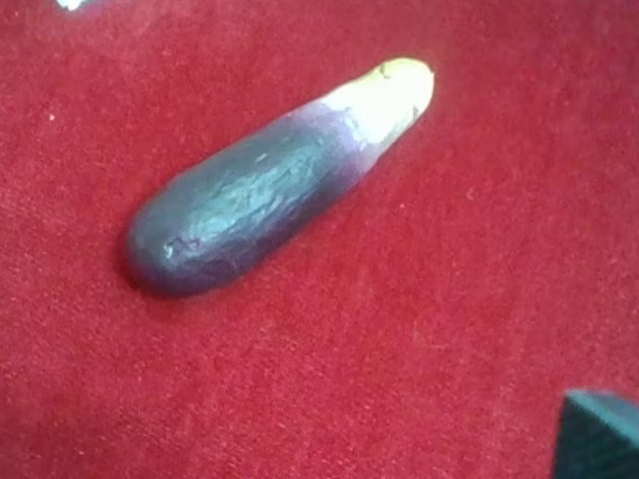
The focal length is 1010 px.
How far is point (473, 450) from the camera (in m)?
0.360
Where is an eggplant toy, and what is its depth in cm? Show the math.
Location: (262, 181)
Endpoints: (259, 130), (309, 219)
Apparent size = √((309 − 259)² + (219 − 130)²) = 102 px
Actual size ≈ 3.9 cm
Depth = focal length × actual size ÷ apparent size = 1010 × 3.9 ÷ 102 = 38.6 cm
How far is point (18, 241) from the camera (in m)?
0.401
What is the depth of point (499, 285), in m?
0.390
